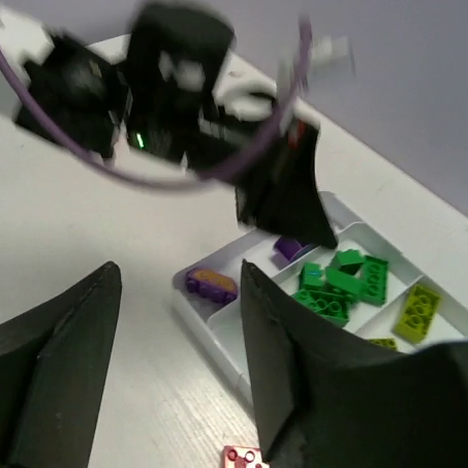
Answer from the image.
As viewed by the camera, the purple lego seen at (205, 282) sits, relative to the gripper fingers, on the right.
The displacement taking the purple lego seen at (205, 282) to the shallow white plastic tray seen at (214, 323), expressed in the camera's left/right, up/down and forward/back, is 0.010 meters to the right, 0.045 meters down and 0.013 meters back.
